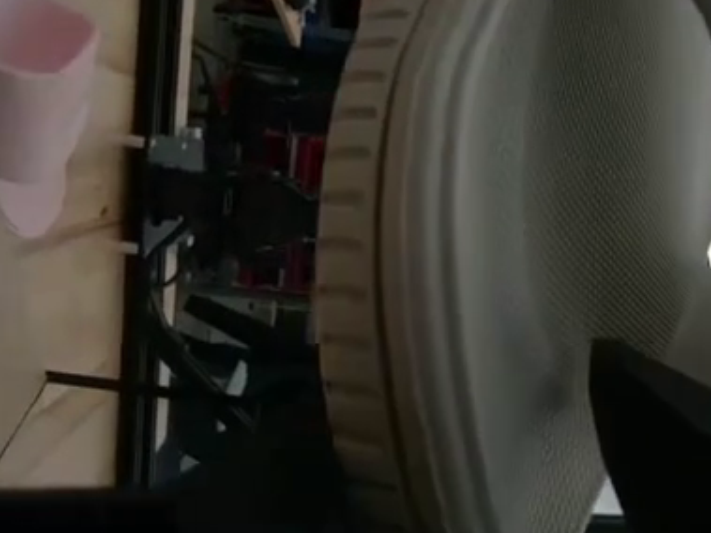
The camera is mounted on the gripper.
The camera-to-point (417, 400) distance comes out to 3 inches.
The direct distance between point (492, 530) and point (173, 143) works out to 26 inches.
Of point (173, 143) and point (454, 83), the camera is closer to point (454, 83).
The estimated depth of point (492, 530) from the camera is 3 inches.
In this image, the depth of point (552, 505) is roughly 4 inches.
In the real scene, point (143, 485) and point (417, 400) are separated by 31 inches, point to point.
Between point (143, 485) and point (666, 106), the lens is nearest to point (666, 106).
